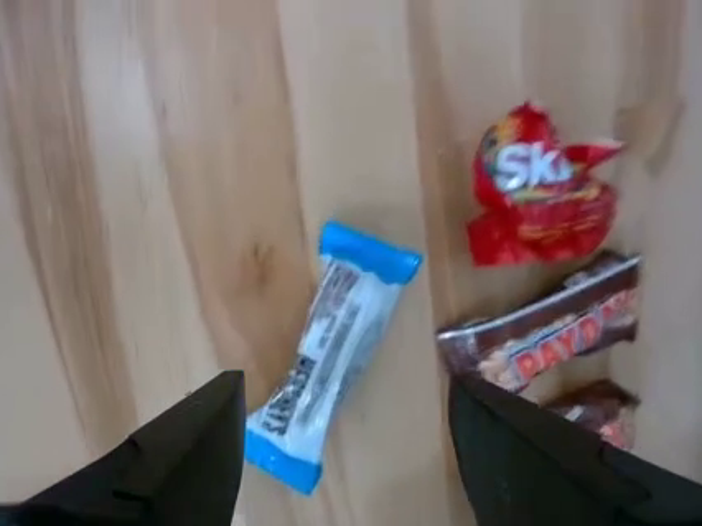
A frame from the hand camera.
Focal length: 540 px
Operator: What forward advance puts the fingertips level with the dark brown bar?
Robot: About 9 centimeters.
Operator: Before grasping the dark brown bar, does the gripper need to go left? (Y/N)
Robot: N.
Operator: How far does the red packet sit from the gripper fingertips?
Robot: About 11 centimeters.
